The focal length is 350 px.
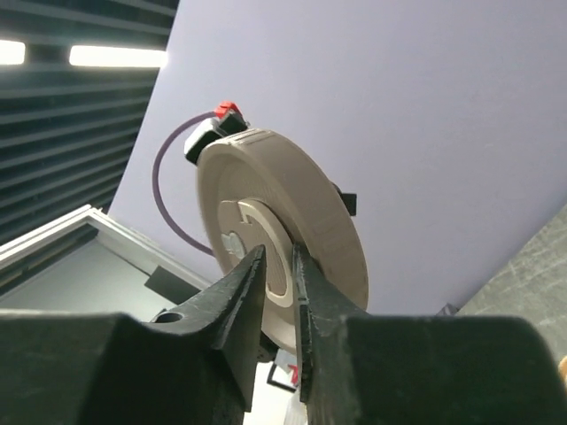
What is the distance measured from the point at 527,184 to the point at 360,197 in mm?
329

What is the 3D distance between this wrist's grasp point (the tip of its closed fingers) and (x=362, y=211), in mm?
663

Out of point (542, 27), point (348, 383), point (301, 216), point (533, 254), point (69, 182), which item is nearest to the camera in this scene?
point (348, 383)

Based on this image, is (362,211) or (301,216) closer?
(301,216)

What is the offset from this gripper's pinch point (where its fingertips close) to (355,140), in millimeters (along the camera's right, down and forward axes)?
(144, -167, 587)

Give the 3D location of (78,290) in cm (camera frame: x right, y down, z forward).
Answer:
(-201.1, 76.3, 327.8)

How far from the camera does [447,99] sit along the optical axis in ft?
2.179

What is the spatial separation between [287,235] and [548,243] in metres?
0.681

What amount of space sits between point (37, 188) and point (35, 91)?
85.9 cm

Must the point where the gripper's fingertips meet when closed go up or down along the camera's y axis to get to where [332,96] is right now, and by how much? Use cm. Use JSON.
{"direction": "up", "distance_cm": 25.4}

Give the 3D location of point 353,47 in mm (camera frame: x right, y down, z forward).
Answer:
(123, -316, 670)

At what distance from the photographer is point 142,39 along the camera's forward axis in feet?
9.620

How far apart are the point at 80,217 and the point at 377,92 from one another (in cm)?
79.8

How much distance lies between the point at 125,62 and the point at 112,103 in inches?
16.16

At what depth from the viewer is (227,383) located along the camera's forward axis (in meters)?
0.069

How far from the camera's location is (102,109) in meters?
3.019

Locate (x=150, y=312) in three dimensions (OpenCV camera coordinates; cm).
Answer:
(-134.4, 98.4, 332.7)

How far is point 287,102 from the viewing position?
0.741m

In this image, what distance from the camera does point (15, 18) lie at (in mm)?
2044

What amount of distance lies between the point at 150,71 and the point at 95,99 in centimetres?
60.3

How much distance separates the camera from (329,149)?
757 millimetres

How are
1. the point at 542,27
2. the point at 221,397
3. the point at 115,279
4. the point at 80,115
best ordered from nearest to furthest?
1. the point at 221,397
2. the point at 542,27
3. the point at 80,115
4. the point at 115,279

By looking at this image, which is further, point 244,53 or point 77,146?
point 77,146

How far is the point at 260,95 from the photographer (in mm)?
749

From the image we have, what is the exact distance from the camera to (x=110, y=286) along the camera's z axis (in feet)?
11.111

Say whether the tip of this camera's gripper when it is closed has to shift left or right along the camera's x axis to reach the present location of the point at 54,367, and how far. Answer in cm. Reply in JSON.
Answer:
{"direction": "left", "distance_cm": 1.6}
